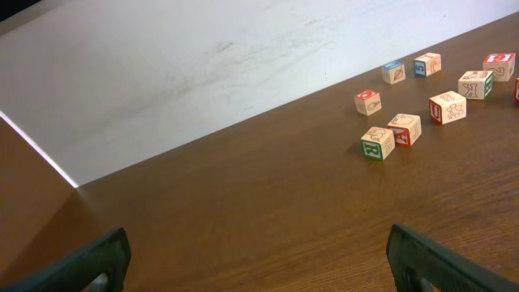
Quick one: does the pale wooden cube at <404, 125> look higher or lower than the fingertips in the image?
higher

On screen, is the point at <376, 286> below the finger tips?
yes

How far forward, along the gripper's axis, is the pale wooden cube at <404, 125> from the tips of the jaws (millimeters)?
247

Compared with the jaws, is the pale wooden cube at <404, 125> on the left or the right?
right

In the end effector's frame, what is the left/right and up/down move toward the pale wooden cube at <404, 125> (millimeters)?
right by 187; down by 53

